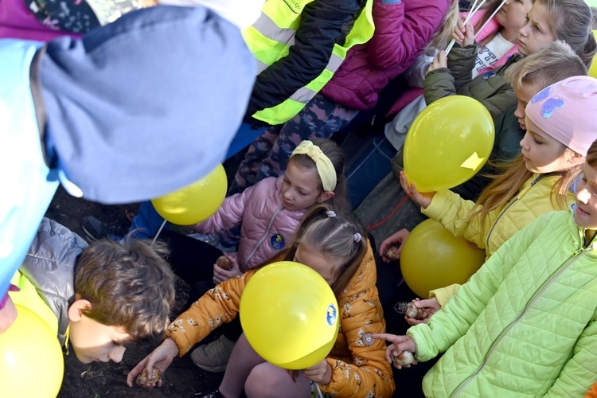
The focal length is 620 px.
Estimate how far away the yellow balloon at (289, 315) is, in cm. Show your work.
Edges: (289, 260), (289, 369)
Actual size: about 32.5 cm
Apparent size = 369 - 260 = 109 px
Distance = focal length * actual size / apparent size = 620 * 32.5 / 109 = 184.9 cm
